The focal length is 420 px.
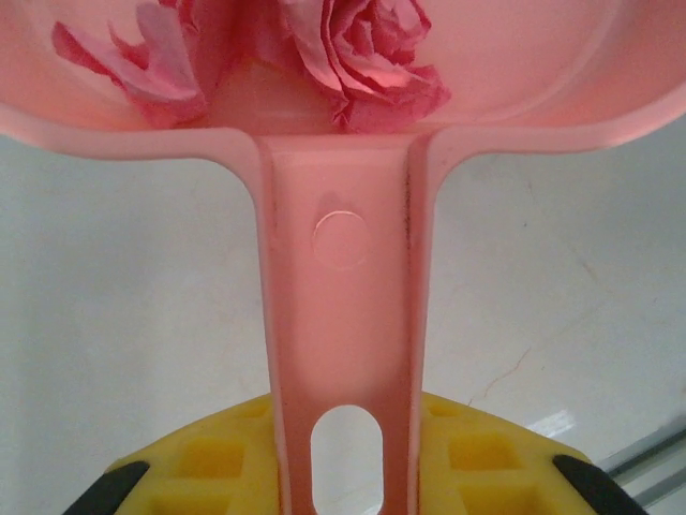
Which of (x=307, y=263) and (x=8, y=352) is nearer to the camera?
(x=307, y=263)

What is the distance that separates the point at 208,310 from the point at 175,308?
0.022 m

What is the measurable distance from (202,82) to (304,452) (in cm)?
7.5

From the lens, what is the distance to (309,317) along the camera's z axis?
69mm

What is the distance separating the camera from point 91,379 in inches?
10.36

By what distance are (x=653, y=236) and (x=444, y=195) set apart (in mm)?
169

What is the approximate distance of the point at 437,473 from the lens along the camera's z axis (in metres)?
0.063

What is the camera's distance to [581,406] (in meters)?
0.289

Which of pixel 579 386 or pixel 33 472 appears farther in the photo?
pixel 579 386

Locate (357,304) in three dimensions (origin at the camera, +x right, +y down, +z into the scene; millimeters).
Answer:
(2, 8, 69)

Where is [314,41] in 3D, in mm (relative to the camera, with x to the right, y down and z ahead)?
(-6, -44, 85)

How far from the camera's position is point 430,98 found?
0.296 ft

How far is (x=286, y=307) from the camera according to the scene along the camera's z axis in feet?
0.224

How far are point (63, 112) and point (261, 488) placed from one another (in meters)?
0.069

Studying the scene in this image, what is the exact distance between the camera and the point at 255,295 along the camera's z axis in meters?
0.285

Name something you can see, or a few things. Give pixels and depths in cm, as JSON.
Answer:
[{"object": "handle", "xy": [343, 322], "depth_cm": 7.0}]

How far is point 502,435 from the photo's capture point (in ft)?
0.229

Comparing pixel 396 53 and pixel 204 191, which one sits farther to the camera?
pixel 204 191
